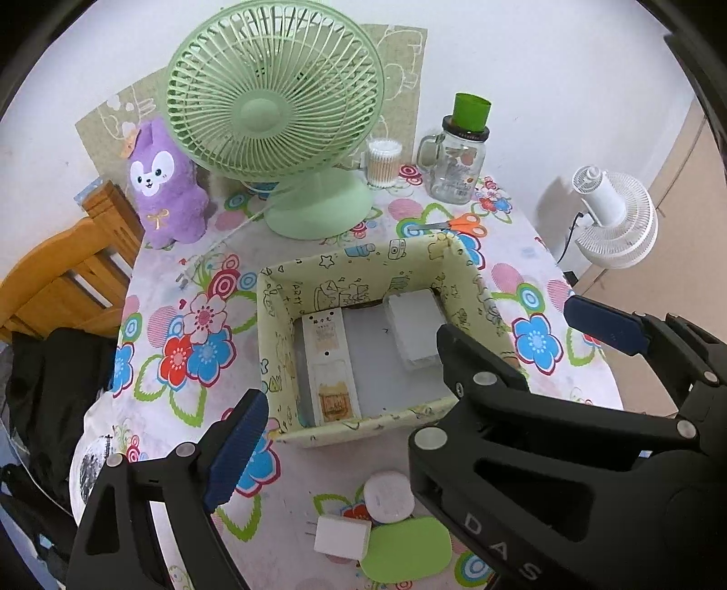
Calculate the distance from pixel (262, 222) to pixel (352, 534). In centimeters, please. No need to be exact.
About 44 cm apart.
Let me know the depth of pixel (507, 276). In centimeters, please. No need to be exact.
Depth: 37 cm.
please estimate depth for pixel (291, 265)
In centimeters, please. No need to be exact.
I'd estimate 25 cm.
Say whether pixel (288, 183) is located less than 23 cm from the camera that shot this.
no
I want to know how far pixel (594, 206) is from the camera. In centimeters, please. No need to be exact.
Approximately 47 cm.
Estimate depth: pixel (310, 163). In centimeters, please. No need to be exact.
It's about 27 cm away.
